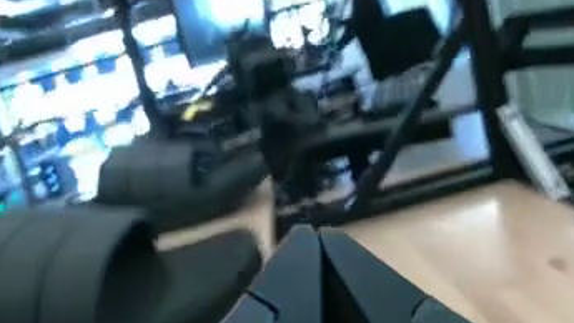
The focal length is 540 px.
How far is it from point (x=441, y=80) over to point (x=544, y=183)?
[A] 12.7 inches
[B] 7.8 inches
[B] 7.8 inches

How far is point (x=172, y=263) to point (x=400, y=172)?
[A] 8.6 inches
[B] 28.1 inches
[C] 50.7 inches
[D] 15.5 inches
[B] 28.1 inches

closer to camera: point (x=371, y=145) or point (x=371, y=190)?
[A] point (x=371, y=190)
[B] point (x=371, y=145)
[A] point (x=371, y=190)

Camera distance of point (x=491, y=305)?
[A] 9.4 inches
[B] 19.1 inches
[B] 19.1 inches

Give the 3D distance separating point (x=371, y=145) and point (x=371, y=190).
[A] 22.3 inches
[B] 11.4 inches
[B] 11.4 inches

How far from the camera would you say point (x=441, y=80) is?
[A] 96.5 inches
[B] 171.1 inches
[C] 54.4 inches
[D] 30.7 inches
[D] 30.7 inches

I'm checking: point (x=400, y=172) further than 20 inches from the camera?
[A] No
[B] Yes
[B] Yes

